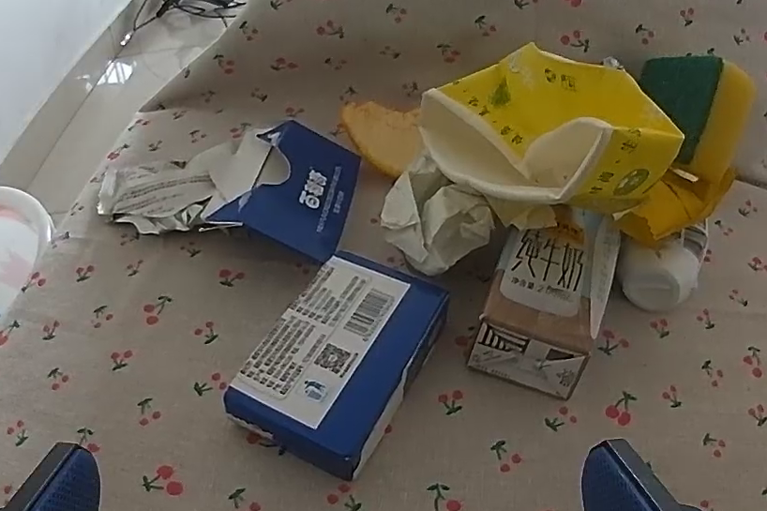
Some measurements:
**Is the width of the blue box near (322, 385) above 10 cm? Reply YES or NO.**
NO

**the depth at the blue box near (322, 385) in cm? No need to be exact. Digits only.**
22

